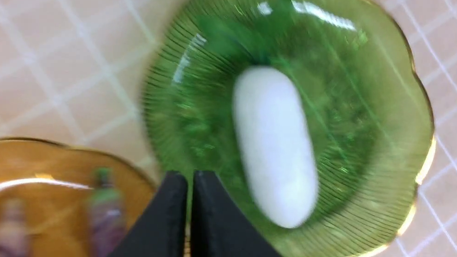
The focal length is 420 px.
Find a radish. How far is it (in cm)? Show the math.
Position in the image: (276, 144)
Endpoints: (257, 67), (294, 227)
Size in the image = sqrt((294 - 257)^2 + (227 - 67)^2) = 164 px
True size ≈ 12.0 cm
Depth = focal length * true size / size in the image = 420 * 12.0 / 164 = 30.7 cm
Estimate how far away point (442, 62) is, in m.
0.403
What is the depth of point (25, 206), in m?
0.283
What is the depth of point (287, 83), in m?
0.309
